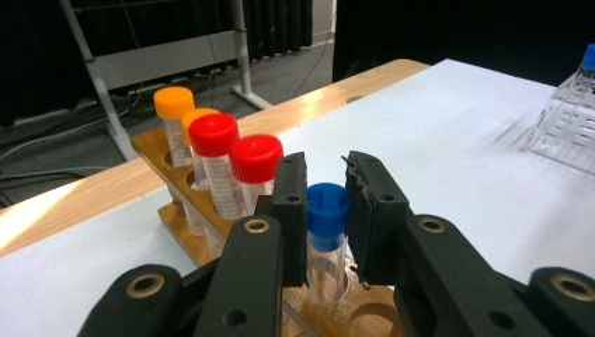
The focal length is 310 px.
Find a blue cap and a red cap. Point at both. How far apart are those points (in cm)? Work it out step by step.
Blue cap: pixel (327, 194), depth ≈ 9.4 cm
Red cap: pixel (257, 150), depth ≈ 11.4 cm
Difference across the image ≈ 2.8 cm
Depth difference = 11.4 - 9.4 = 2.0 cm
Straight-line distance = sqrt(difference across the image^2 + depth difference^2) = sqrt(2.8^2 + 2.0^2) = 3.4 cm
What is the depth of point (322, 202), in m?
0.094
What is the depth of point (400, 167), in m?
0.324
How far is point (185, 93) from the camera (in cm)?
17.5
